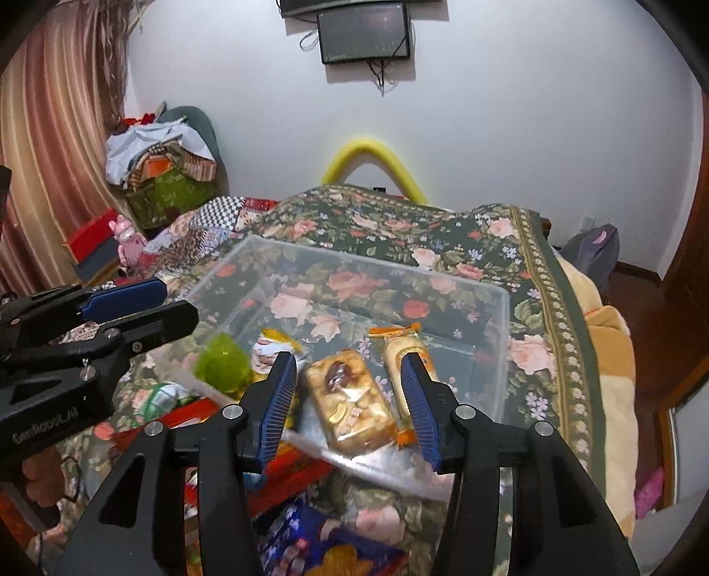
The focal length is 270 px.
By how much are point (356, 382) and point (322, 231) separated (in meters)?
0.266

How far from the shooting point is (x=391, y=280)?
23.2 cm

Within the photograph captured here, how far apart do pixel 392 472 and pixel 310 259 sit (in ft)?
0.641

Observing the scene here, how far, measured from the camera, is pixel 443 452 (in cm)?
6.2

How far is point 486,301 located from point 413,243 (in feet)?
0.835

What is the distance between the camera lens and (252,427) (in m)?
0.069

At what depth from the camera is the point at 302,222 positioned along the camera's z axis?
0.433 metres

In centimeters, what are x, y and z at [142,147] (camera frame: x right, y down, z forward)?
(-111.1, -79.8, 102.7)

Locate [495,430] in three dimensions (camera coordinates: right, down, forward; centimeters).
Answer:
(4.4, 4.1, 6.6)

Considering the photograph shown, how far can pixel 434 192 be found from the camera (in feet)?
4.124

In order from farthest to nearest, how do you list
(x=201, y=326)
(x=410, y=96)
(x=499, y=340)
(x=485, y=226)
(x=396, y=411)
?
(x=410, y=96)
(x=485, y=226)
(x=201, y=326)
(x=396, y=411)
(x=499, y=340)

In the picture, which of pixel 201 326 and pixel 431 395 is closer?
pixel 431 395

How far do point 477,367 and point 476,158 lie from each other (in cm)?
121.9

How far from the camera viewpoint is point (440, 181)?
1.213 metres

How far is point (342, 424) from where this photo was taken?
0.555 ft

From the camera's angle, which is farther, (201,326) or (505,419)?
(201,326)

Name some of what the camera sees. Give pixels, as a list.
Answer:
- clear plastic box [501, 319]

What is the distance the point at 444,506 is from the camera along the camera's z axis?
5.51 inches
